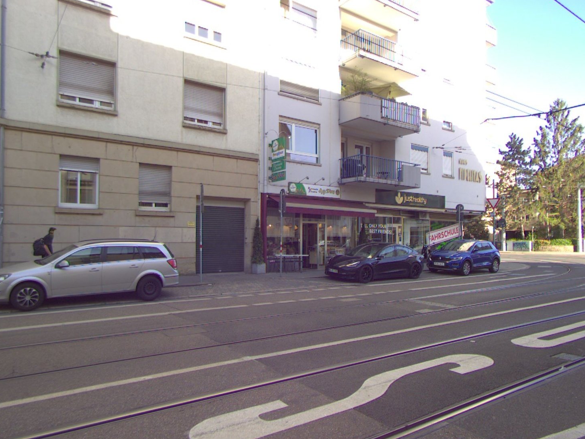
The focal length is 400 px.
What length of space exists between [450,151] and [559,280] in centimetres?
1257

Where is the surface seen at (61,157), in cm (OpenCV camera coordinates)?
(-747, -191, 1253)

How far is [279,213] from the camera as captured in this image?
18.3 m

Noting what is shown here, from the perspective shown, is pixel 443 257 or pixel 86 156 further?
pixel 443 257

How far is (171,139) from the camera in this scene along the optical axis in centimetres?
1436

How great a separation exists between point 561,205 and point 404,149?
5535 cm

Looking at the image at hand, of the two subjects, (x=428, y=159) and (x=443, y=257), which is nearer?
(x=443, y=257)

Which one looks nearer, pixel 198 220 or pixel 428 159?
pixel 198 220

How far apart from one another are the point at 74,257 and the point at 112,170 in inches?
153

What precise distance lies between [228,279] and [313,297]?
4.78 m

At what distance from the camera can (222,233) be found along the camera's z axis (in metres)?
16.1

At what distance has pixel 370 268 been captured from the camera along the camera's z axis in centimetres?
1492

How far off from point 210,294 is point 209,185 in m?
5.77

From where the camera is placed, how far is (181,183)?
14.7 metres

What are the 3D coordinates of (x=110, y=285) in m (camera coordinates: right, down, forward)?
(-4.51, 1.56, 9.57)

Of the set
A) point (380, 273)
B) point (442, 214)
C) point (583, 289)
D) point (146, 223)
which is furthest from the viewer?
point (442, 214)

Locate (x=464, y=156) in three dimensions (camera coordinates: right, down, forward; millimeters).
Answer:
(10930, -3814, 25823)

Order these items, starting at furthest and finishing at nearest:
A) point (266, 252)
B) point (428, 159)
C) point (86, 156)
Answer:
1. point (428, 159)
2. point (266, 252)
3. point (86, 156)

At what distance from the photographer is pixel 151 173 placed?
1420cm

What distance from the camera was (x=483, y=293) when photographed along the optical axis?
34.4 feet

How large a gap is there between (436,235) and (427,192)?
14.3ft

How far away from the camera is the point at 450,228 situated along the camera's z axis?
27355mm

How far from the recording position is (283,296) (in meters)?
9.99
